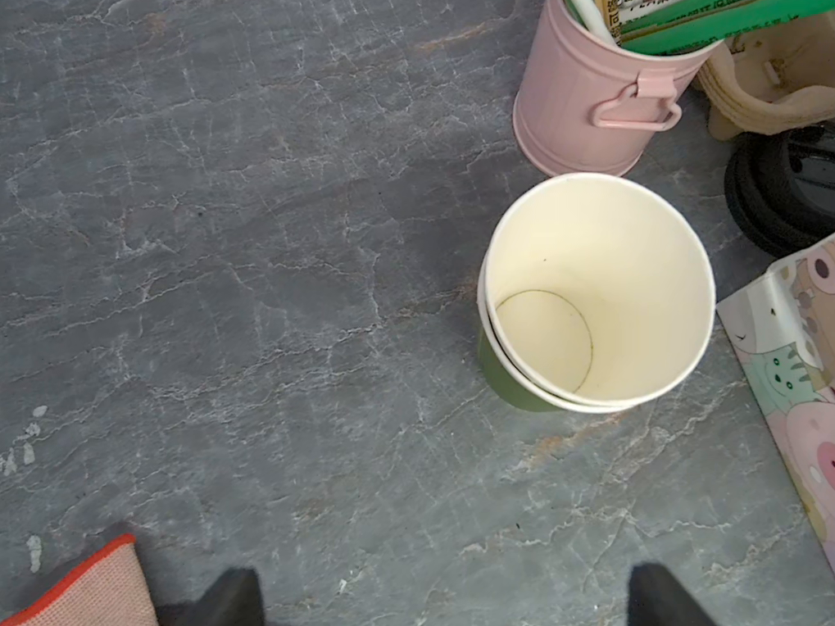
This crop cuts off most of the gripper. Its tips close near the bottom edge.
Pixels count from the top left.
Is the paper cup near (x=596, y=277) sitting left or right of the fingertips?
right
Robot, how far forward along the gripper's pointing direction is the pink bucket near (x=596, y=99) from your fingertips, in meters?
0.239 meters
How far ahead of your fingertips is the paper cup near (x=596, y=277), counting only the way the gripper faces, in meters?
0.193 meters
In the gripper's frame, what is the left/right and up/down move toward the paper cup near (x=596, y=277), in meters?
0.085 meters right / 0.035 meters down
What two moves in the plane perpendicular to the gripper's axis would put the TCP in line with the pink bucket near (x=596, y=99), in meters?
0.087 meters right / 0.040 meters up
